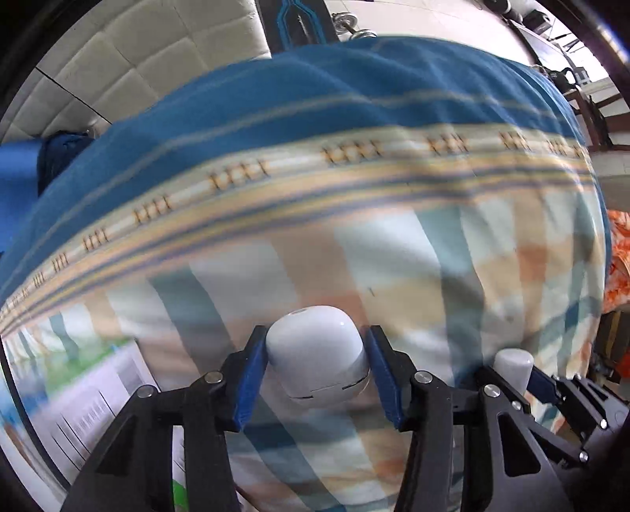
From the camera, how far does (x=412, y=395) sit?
0.067 metres

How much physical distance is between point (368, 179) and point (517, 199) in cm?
9.8

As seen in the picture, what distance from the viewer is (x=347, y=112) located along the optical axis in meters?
0.095

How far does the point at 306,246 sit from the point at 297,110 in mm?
65

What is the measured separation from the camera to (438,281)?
0.374 feet

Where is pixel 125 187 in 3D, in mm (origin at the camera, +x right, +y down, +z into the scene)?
(-107, -45, 97)

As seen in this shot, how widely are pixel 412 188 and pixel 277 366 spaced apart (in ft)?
0.340

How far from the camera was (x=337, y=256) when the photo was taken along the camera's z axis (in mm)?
109

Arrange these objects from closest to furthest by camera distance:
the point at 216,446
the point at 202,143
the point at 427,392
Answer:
the point at 216,446
the point at 427,392
the point at 202,143

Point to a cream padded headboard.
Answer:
[130,59]

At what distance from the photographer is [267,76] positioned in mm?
92

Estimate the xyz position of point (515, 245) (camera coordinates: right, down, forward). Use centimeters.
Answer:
(12.3, -1.4, 11.1)

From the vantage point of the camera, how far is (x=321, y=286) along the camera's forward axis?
112mm

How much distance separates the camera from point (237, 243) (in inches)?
4.20

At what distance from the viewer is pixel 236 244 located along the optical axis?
0.350 ft

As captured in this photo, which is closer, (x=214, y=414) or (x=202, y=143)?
(x=214, y=414)

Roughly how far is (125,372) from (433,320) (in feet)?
0.591

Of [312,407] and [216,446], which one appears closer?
[216,446]

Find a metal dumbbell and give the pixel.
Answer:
(352,28)
